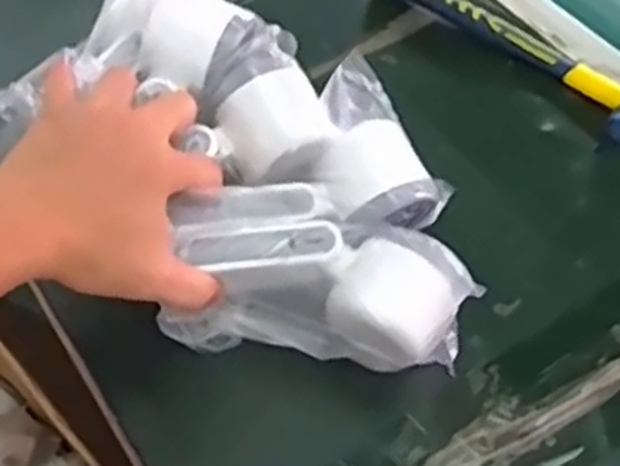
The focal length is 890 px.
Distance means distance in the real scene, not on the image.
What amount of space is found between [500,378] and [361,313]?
0.330 feet

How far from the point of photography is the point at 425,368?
0.502 meters

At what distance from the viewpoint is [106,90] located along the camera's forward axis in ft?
1.515

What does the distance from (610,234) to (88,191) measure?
325 mm

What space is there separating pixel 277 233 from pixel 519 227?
180mm

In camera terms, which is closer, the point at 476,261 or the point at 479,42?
the point at 476,261

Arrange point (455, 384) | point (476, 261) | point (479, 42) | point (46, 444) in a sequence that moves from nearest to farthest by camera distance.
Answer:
point (455, 384) < point (476, 261) < point (479, 42) < point (46, 444)

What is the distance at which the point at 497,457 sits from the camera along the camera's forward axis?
462mm

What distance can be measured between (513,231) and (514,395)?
117 millimetres

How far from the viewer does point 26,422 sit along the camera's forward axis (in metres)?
0.991

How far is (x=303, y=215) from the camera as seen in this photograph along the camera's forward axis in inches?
18.52

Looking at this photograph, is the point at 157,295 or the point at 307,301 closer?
the point at 157,295

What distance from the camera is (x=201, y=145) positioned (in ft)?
1.568

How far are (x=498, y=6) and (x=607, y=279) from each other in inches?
10.07

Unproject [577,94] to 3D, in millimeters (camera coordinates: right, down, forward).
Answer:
(183, -95, 627)

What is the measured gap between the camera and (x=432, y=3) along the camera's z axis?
68.7 centimetres

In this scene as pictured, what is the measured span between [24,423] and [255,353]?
51.3 cm

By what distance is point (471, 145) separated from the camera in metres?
0.607

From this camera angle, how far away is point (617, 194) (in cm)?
58.0

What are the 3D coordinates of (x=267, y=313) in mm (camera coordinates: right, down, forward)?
(-24, 45, 493)

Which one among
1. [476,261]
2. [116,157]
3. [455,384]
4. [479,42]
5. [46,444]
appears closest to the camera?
[116,157]

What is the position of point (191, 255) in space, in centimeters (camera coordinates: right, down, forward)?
(-6.1, 1.2, 45.7)
